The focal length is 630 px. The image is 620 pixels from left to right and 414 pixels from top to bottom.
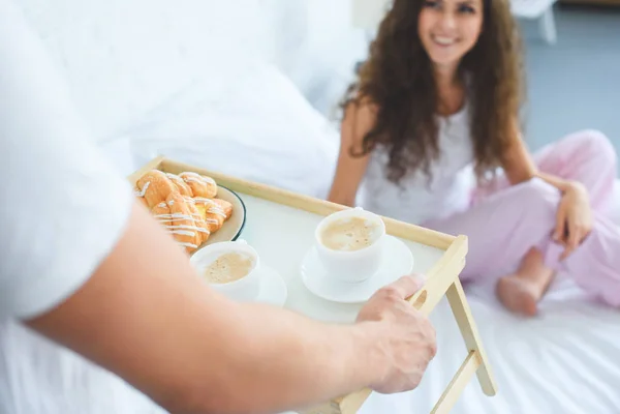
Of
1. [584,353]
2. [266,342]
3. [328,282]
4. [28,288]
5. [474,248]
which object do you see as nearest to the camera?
[28,288]

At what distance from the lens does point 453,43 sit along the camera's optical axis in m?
1.36

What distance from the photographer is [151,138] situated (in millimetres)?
1356

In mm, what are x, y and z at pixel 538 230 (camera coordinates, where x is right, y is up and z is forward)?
(517, -53, 1425)

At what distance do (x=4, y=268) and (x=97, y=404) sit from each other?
337 millimetres

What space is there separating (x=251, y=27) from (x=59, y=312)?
57.0 inches

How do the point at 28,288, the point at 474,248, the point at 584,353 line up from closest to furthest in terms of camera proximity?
the point at 28,288
the point at 584,353
the point at 474,248

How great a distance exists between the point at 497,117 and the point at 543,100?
1299mm

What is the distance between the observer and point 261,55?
181 cm

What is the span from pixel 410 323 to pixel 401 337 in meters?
0.03

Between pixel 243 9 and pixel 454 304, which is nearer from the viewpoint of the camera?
pixel 454 304

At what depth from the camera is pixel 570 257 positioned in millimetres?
1372

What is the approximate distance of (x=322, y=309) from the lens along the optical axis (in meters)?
0.86

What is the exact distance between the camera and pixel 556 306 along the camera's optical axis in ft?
4.47

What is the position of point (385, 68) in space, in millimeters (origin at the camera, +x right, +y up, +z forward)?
(175, 318, 1453)

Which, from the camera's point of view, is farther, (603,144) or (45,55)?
(603,144)

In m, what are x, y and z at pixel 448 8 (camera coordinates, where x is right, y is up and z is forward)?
(0.30, 0.43, 1.36)

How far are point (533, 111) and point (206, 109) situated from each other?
1.58m

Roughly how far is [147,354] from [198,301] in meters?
0.05

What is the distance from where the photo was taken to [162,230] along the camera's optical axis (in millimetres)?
460

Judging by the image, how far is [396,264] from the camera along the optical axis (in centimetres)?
91

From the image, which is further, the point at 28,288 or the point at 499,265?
the point at 499,265

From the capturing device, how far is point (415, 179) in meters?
1.49
